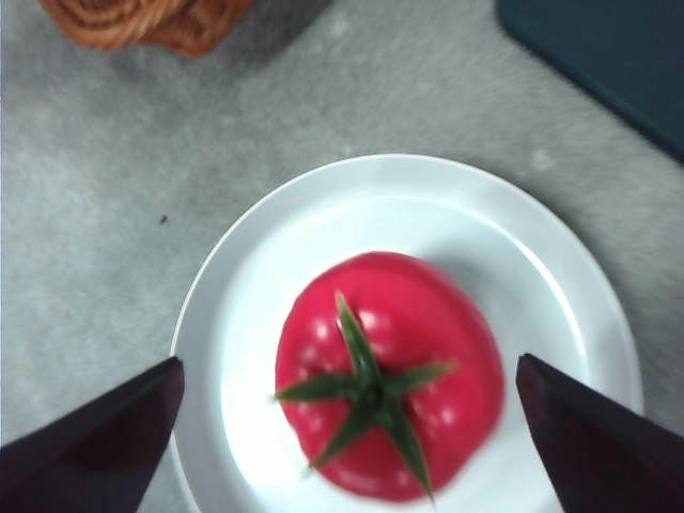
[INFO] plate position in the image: <353, 203>
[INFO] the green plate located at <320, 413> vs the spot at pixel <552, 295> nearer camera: not in view
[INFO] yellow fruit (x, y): not in frame
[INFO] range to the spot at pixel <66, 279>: 0.264m
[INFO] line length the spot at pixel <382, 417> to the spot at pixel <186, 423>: 0.111m
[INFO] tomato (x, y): <387, 374>
